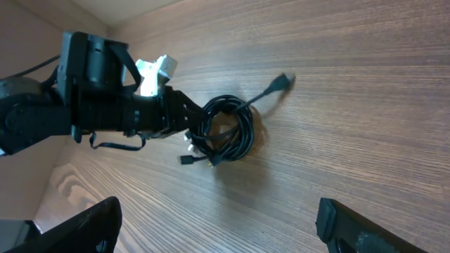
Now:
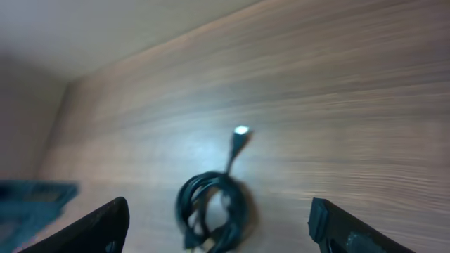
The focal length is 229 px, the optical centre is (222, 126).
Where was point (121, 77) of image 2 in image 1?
[165, 24]
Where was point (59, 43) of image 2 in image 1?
out of view
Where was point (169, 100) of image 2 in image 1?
[215, 54]
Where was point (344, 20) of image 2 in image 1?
out of view
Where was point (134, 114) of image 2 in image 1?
hidden
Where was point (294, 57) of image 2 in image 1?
[375, 17]
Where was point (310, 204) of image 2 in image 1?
[364, 185]
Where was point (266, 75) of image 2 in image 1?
[334, 35]
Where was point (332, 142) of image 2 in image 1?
[406, 121]
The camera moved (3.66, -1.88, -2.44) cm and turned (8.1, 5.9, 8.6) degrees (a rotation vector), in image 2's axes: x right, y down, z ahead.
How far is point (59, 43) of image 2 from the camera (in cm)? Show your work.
In image 1: out of view, so can't triangulate
Depth ~ 68.6 cm
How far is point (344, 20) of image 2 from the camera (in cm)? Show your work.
In image 1: out of view, so can't triangulate
Depth ~ 35.1 cm
